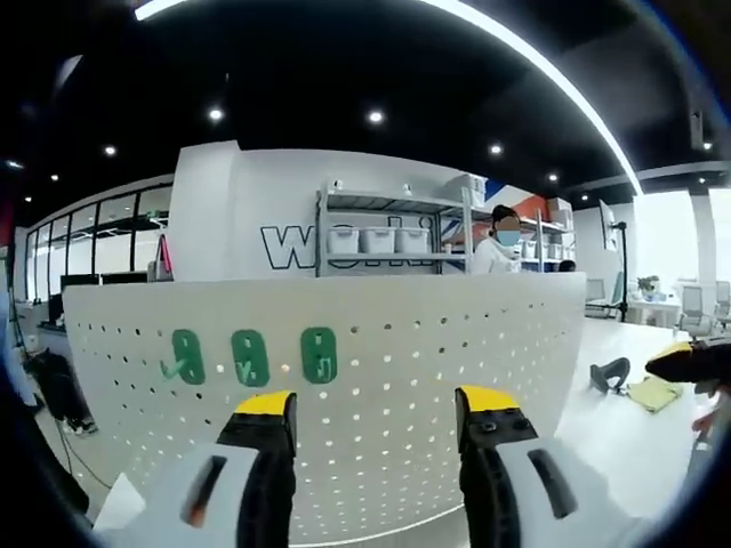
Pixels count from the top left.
**the depth at the white pegboard at pixel (457,377) in feet?**
Close to 0.7 ft.

**Tell me the distance from the viewpoint to the spot at (372,234). Measure in feet.**
7.0 ft or so.

**Can you estimate how far the spot at (234,176) is from the white pegboard at pixel (457,377) in feet?**
~9.1 ft

